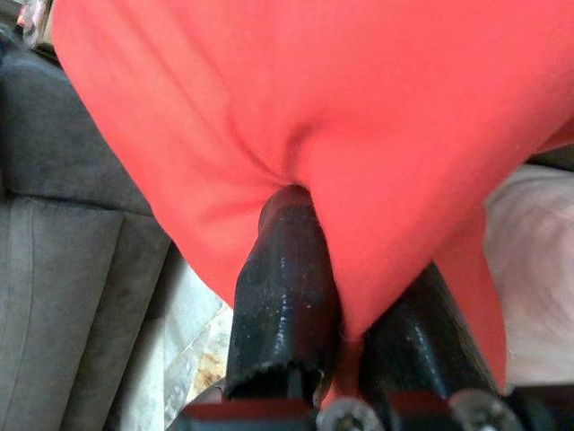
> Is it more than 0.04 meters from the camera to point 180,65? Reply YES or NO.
YES
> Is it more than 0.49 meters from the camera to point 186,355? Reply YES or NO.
YES
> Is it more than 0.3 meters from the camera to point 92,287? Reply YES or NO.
YES
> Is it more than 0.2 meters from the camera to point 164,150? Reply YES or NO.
NO
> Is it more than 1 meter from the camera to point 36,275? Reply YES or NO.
NO
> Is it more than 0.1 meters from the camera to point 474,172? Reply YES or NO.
NO
